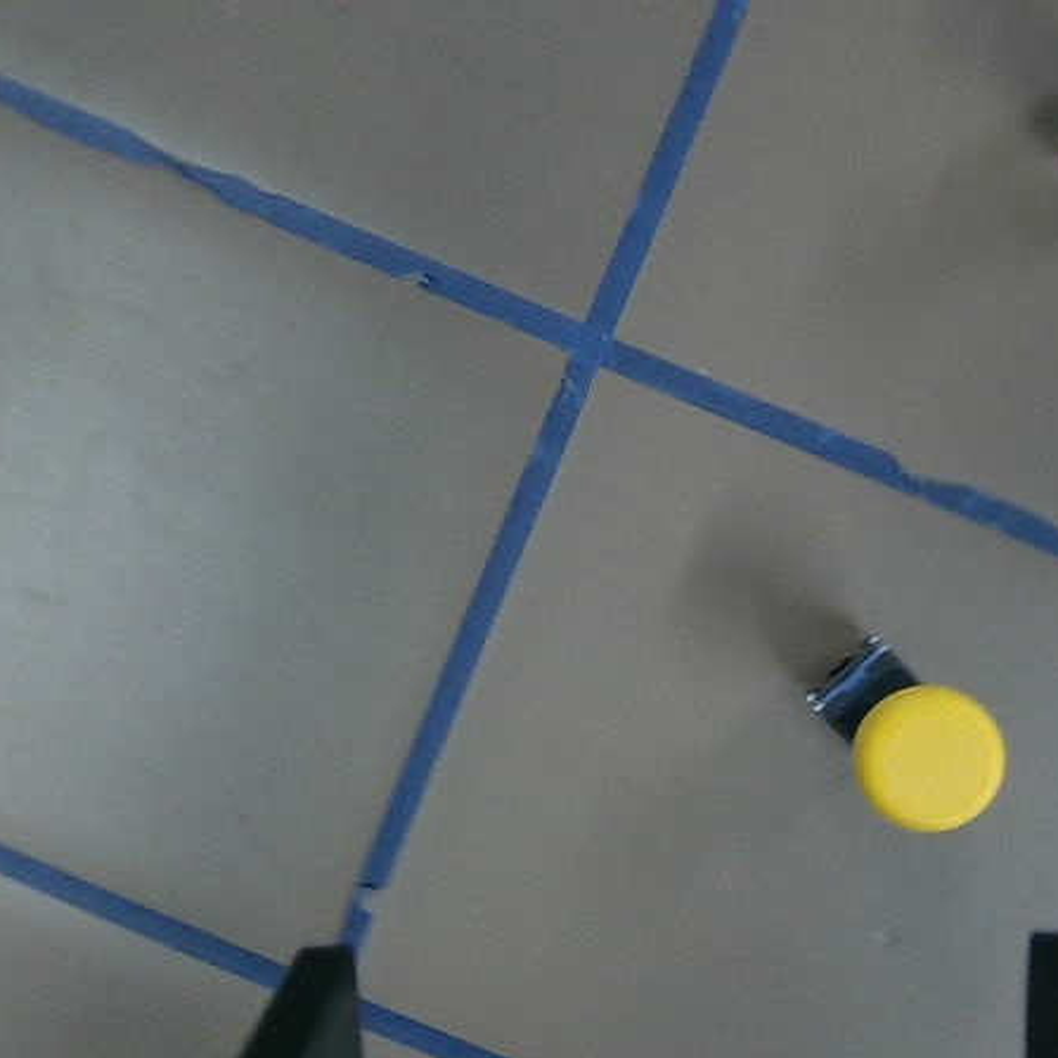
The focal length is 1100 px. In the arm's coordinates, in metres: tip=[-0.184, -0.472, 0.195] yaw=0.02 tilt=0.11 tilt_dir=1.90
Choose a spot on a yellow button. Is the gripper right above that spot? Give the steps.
Yellow button: pixel (926, 751)
Spot straight below the gripper: (662, 735)
Error right in the image ≈ 0.066 m
Error up in the image ≈ 0.008 m
Image right, in the arm's axes = (cos(yaw), sin(yaw)) = (cos(0.02), sin(0.02)) = (1.000, 0.020)
Image up, in the arm's axes = (-sin(yaw), cos(yaw)) = (-0.020, 1.000)
Move = error right * image right + error up * image up = 0.066 * (1.000, 0.020) + 0.008 * (-0.020, 1.000) = (0.066, 0.009) m
Goal = tip + move = (-0.184, -0.472) + (0.066, 0.009) = (-0.118, -0.463) m
Distance to move = sqrt(0.066^2 + 0.009^2) = 0.067 m
Lined up (within 0.02 m)? 0.067 >= 0.02, so no
